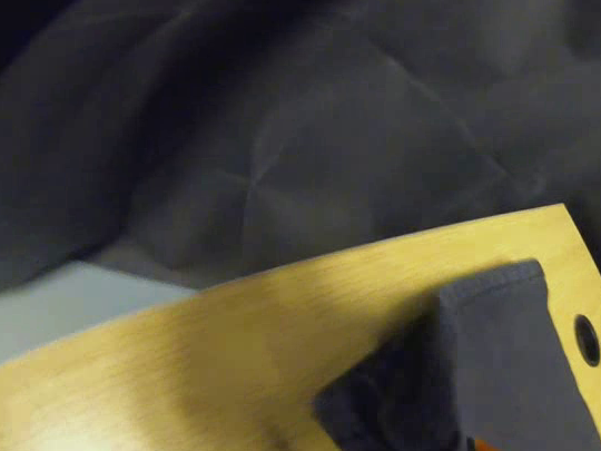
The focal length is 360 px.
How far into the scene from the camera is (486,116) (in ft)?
1.42

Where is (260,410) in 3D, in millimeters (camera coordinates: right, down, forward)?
(-23, 80, 128)

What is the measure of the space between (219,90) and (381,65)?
0.23 meters

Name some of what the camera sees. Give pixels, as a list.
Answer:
- pale floor strip [13,315]
- jeans [490,365]

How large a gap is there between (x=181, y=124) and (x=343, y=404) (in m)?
0.53

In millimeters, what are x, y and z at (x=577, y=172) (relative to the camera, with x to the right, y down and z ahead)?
(355, -104, 372)

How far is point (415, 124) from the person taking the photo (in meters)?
0.49

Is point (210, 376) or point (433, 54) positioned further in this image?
point (433, 54)

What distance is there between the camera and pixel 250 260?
2.385 ft

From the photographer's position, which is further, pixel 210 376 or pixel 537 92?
pixel 537 92

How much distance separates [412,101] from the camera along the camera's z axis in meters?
0.47

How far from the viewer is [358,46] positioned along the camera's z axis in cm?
44.4

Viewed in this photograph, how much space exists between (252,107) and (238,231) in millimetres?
275

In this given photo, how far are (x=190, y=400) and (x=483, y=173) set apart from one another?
1.625 ft

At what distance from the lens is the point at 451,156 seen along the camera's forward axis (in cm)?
48.6

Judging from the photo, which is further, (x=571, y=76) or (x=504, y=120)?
(x=504, y=120)

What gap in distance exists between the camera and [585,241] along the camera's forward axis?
0.37m

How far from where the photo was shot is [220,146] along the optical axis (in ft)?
1.92
